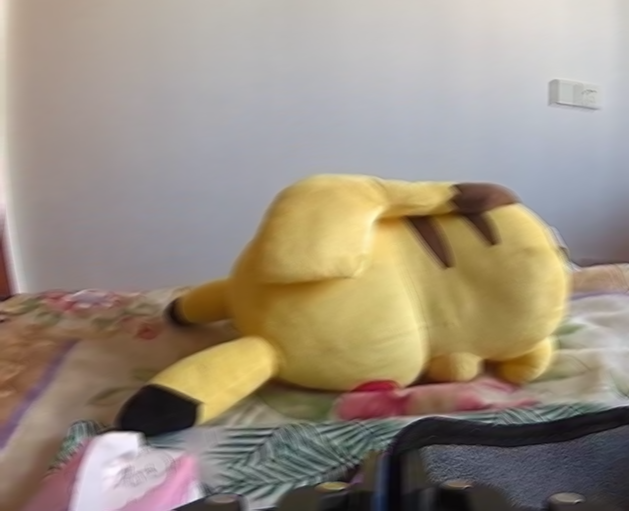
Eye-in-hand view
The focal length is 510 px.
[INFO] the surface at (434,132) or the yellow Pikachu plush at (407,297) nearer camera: the yellow Pikachu plush at (407,297)
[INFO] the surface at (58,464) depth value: 1.2 ft
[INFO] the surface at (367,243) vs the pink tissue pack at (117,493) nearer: the pink tissue pack at (117,493)
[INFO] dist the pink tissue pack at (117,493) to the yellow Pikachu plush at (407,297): 1.1 ft
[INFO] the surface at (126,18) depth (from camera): 4.4 ft
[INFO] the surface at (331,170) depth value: 4.8 ft
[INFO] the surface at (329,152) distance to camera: 4.8 ft
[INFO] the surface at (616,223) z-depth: 4.8 ft
